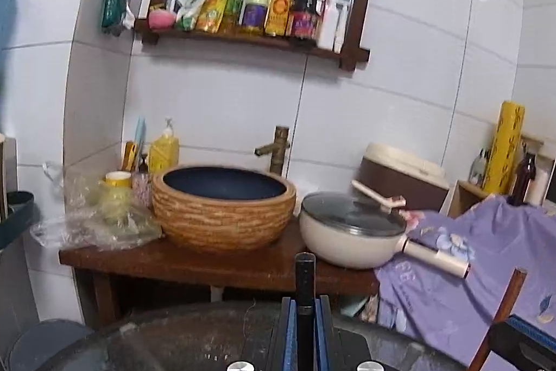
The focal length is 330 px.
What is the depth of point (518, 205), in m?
0.967
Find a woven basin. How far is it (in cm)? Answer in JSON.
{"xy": [206, 208], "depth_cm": 70.0}
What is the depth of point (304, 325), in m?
0.115
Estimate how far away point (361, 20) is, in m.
0.965
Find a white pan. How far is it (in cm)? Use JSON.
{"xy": [354, 233], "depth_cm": 76.6}
